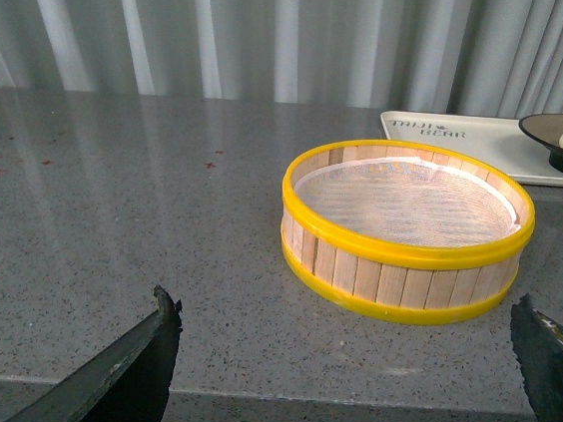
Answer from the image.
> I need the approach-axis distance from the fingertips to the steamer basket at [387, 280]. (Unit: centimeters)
15.2 centimeters
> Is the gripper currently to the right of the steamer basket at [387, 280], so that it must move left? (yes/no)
no
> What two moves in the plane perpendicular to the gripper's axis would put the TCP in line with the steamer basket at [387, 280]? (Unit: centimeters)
right 5.0 centimeters, then down 10.1 centimeters
